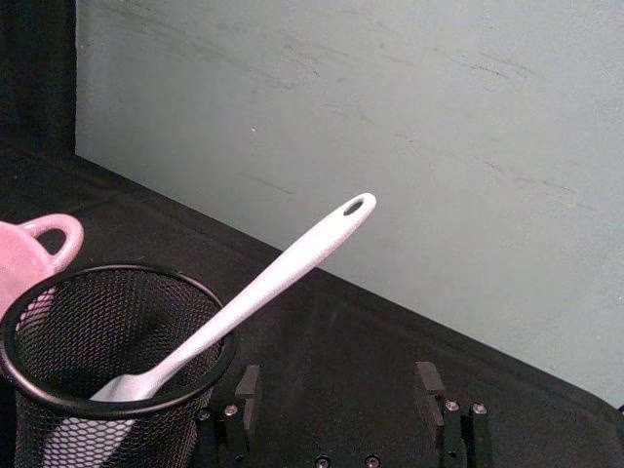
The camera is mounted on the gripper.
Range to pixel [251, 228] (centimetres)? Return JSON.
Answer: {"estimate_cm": 81.9}
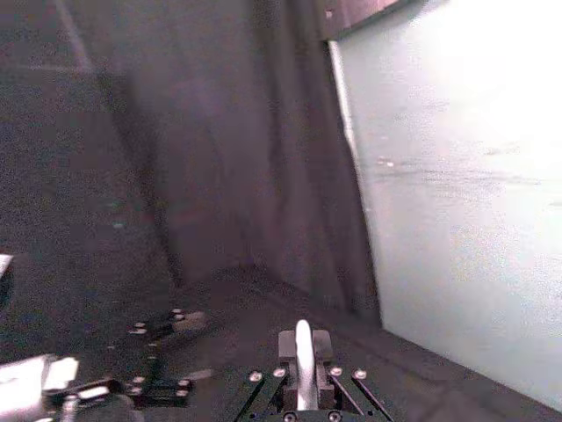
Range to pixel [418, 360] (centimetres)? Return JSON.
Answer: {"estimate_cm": 42.0}
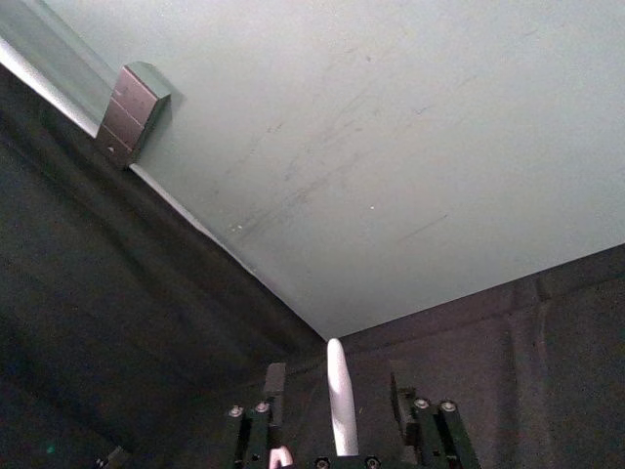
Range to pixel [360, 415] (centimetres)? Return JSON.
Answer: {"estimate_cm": 39.8}
